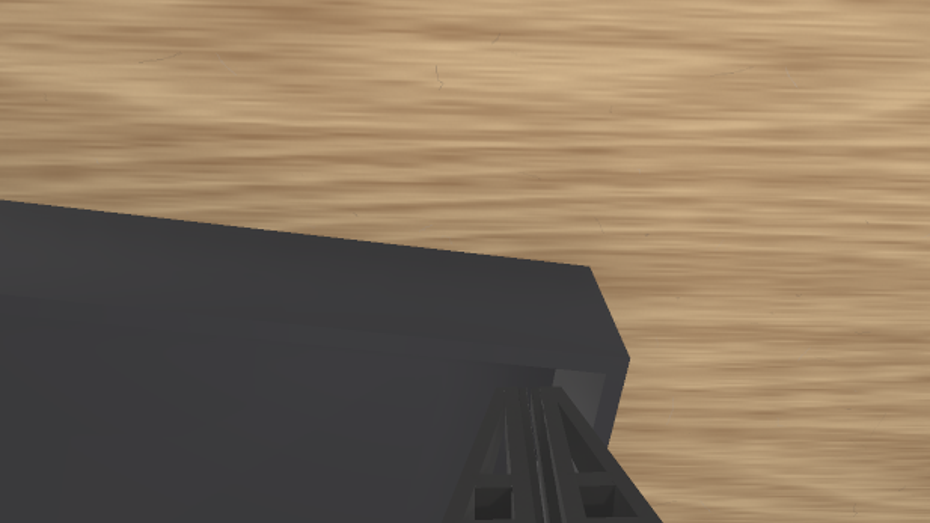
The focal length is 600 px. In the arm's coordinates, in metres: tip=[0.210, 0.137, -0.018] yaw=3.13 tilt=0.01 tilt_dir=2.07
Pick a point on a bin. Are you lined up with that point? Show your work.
Bin: at (180, 416)
Where the gripper would land: (522, 355)
Error right in the image ~ -0.108 m
Error up in the image ~ -0.053 m
Image right, in the arm's axes = (cos(yaw), sin(yaw)) = (cos(3.13), sin(3.13)) = (-1.000, 0.012)
Image up, in the arm's axes = (-sin(yaw), cos(yaw)) = (-0.012, -1.000)
Move = error right * image right + error up * image up = -0.108 * (-1.000, 0.012) + (-0.053) * (-0.012, -1.000) = (0.109, 0.052) m
New position = tip + move = (0.210, 0.137) + (0.109, 0.052) = (0.319, 0.189) m
Length of the move = sqrt(0.109**2 + 0.052**2) = 0.121 m
Lined up (within 0.02 m)? 0.121 >= 0.02, so no
